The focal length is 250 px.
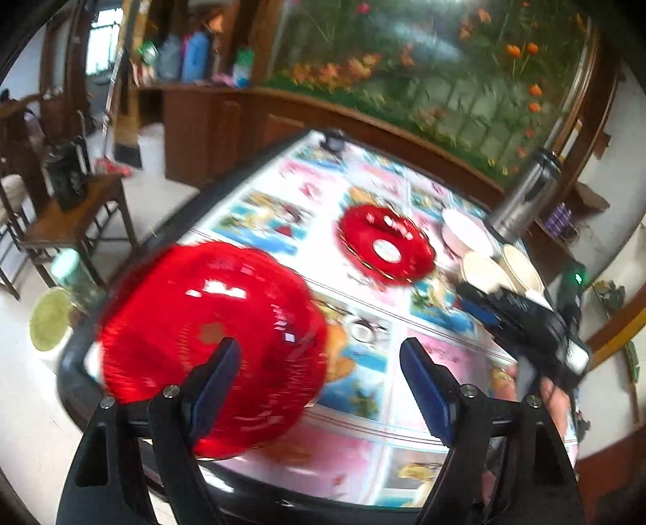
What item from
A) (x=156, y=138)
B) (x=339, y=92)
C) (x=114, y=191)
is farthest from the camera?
(x=156, y=138)

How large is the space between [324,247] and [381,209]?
133 millimetres

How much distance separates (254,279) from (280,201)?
0.192 meters

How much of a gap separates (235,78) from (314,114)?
531mm

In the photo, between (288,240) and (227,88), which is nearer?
(288,240)

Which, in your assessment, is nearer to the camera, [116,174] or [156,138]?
[116,174]

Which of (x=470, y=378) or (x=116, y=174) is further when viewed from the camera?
(x=116, y=174)

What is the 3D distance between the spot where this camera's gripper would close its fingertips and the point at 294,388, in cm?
7.2

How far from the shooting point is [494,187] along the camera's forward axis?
1.138m

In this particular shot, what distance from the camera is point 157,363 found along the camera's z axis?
0.173 meters

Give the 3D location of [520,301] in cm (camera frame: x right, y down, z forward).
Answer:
(17.0, 2.3, 16.0)

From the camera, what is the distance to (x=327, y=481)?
0.510 feet

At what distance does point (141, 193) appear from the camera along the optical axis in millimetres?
1344

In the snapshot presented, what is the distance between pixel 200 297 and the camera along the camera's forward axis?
9.14 inches

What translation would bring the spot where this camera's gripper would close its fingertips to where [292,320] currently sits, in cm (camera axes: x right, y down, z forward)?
(-2.5, 0.9, 10.1)

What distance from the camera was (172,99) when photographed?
1051mm

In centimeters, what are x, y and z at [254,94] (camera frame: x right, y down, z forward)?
(-37.4, -102.6, 112.1)

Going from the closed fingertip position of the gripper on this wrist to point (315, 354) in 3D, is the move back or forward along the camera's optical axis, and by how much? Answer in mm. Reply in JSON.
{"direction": "forward", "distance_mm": 68}

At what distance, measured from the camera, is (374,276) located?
1.097 feet

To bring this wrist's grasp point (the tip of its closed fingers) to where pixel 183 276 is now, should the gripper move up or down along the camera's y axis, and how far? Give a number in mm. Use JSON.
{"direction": "up", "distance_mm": 32}

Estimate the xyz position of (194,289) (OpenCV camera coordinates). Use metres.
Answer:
(-0.128, 0.016, 0.230)

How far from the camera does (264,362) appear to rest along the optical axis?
216mm

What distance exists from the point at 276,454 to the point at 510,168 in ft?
5.635

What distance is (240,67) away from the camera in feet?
3.248

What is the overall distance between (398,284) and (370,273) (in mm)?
44

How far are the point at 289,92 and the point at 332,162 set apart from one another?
0.976 metres

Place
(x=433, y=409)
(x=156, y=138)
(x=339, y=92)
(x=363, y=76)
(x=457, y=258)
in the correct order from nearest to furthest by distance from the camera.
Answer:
(x=433, y=409)
(x=457, y=258)
(x=363, y=76)
(x=339, y=92)
(x=156, y=138)
